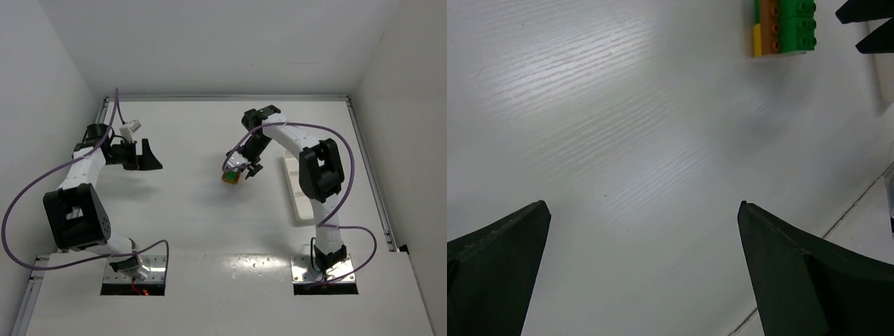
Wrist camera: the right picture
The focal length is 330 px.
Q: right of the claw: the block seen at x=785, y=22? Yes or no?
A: Yes
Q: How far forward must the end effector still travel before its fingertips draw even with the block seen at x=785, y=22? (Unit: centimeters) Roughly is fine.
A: 23
